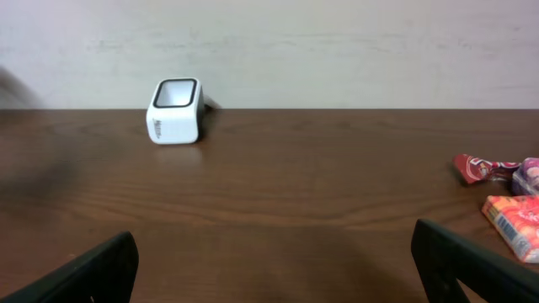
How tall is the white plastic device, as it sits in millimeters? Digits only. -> 85
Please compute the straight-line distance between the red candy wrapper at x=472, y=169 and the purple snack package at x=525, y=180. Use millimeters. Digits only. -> 51
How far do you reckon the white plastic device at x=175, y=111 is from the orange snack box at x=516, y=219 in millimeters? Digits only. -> 475
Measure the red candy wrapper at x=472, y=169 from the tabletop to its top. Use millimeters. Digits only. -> 38
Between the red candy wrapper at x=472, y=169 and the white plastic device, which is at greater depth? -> white plastic device
